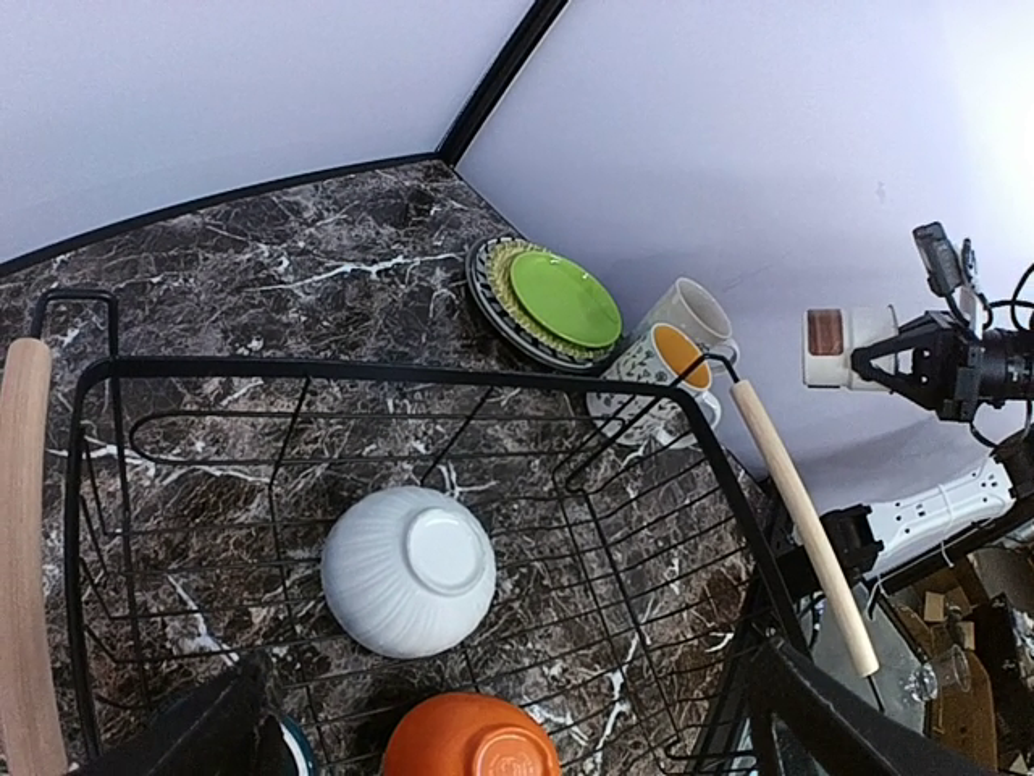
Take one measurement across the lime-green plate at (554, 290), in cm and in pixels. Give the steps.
Physical size ≈ 15.0 cm
Edges: (514, 259), (616, 338)
Size in the image = √((616 − 514)² + (338 − 259)²) = 129 px
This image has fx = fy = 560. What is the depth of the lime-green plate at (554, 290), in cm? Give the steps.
Depth = focal length × physical size ÷ size in the image = 560 × 15.0 ÷ 129 = 65.1 cm
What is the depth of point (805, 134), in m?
0.576
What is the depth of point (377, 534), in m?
0.313
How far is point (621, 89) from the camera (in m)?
0.676
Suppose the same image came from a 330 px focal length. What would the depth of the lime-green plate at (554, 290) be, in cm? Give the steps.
Depth = focal length × physical size ÷ size in the image = 330 × 15.0 ÷ 129 = 38.4 cm
